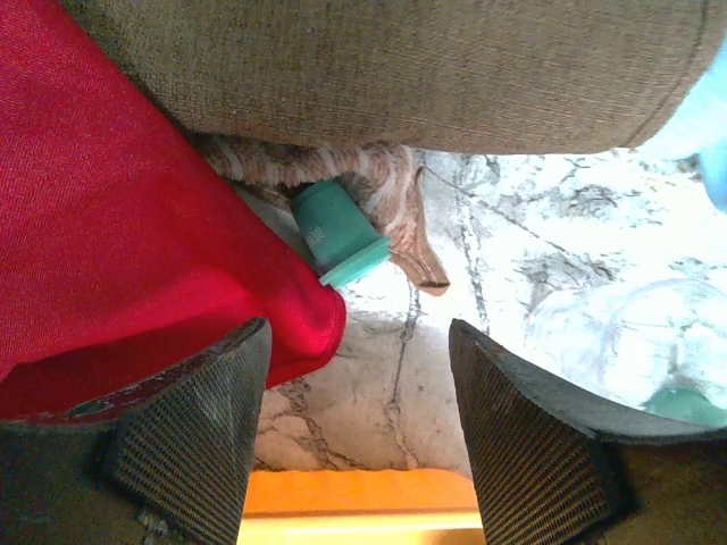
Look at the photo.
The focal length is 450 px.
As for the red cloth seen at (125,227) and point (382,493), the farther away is point (382,493).
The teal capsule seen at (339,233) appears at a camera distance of 7.4 in.
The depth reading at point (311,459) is 8.5 in.
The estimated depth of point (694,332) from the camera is 9.4 in.
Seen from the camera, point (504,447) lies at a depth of 3.7 in.
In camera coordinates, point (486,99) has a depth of 5.5 in.
